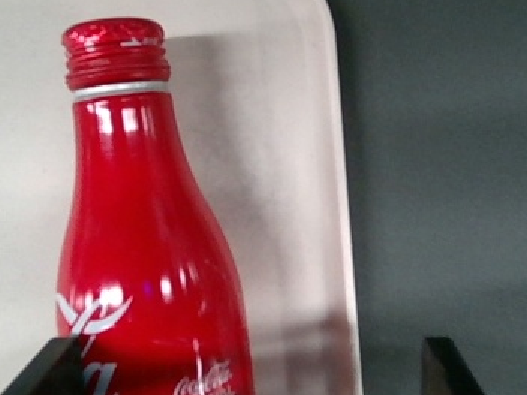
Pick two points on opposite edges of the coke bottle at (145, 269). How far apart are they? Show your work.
Physical size ≈ 4.7 cm
Edge pixels: (57, 283), (231, 256)
Size in the image = √((231 - 57)² + (283 - 256)²) = 176 px
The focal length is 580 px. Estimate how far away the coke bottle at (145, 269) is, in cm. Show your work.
Distance from the camera = focal length · physical size / size in the image = 580 · 4.7 / 176 = 15.5 cm
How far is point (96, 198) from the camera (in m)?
0.151
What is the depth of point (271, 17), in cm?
19.2
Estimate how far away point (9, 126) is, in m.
0.194
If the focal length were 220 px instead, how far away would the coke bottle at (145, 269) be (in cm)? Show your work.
Distance from the camera = focal length · physical size / size in the image = 220 · 4.7 / 176 = 5.9 cm
